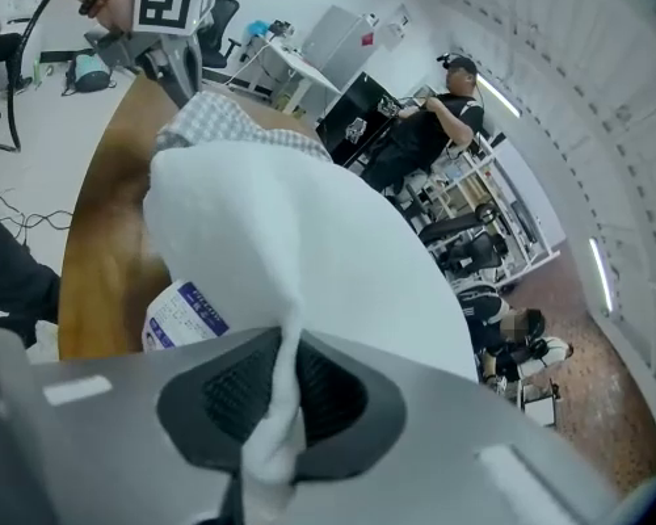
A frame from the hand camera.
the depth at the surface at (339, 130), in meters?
1.568 m.
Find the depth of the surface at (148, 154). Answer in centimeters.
21.3 cm.
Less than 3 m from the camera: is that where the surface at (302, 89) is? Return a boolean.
True
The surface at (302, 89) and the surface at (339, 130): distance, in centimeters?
48.3 cm.
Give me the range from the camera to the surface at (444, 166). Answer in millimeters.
1114 mm.
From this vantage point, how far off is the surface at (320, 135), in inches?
67.1 in.
